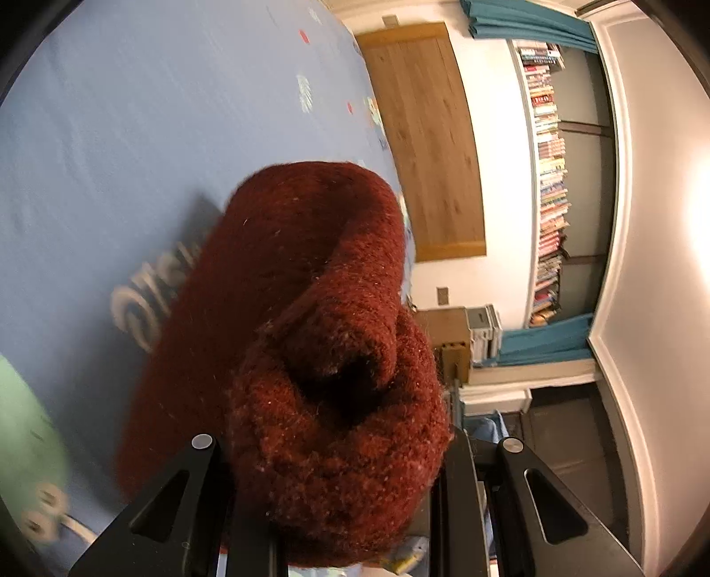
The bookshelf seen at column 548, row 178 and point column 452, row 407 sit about 1.68m from each other.
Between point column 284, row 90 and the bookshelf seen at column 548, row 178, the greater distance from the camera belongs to the bookshelf seen at column 548, row 178.
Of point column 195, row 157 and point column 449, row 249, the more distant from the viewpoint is point column 449, row 249.
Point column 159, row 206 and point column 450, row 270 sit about 1.96m from each other.
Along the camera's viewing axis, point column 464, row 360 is 1.80m out.
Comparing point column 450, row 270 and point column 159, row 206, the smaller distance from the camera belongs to point column 159, row 206.
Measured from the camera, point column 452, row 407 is 1.53m away.
